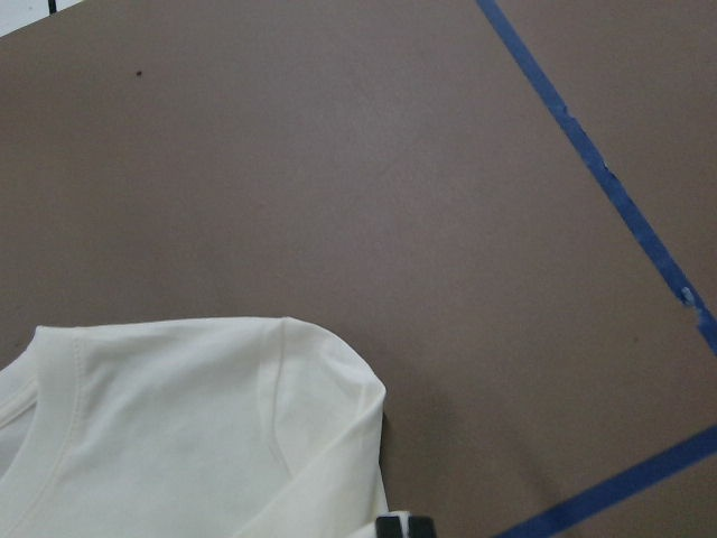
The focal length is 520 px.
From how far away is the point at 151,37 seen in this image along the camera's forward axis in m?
0.337

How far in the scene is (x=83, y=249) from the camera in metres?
0.294

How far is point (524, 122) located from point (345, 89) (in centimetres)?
10.6

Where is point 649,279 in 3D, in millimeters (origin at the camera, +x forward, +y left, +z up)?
(258, -144, -6)

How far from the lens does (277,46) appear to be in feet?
1.067

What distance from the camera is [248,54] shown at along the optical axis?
0.326m

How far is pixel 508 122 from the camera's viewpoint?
0.293m

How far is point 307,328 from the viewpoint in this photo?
26.1 cm

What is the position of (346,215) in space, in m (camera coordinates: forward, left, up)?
(0.285, 0.007, 0.028)

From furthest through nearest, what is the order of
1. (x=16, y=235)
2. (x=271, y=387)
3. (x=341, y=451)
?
(x=16, y=235) > (x=271, y=387) > (x=341, y=451)

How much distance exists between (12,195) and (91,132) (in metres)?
0.059

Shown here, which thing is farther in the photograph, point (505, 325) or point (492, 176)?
point (492, 176)

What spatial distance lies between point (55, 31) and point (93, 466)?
28.2cm

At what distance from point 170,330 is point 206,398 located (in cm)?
4.2

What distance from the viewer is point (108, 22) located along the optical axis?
345 mm

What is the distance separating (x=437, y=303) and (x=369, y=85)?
0.139 metres

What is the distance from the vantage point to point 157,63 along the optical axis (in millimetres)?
330

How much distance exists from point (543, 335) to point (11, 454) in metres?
0.273

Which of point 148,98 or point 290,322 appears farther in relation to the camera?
point 148,98

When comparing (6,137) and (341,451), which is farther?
(6,137)

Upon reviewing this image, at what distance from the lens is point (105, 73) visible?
0.331 metres

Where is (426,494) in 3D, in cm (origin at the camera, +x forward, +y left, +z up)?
(23.7, -3.0, -10.4)

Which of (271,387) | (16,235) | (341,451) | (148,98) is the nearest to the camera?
(341,451)
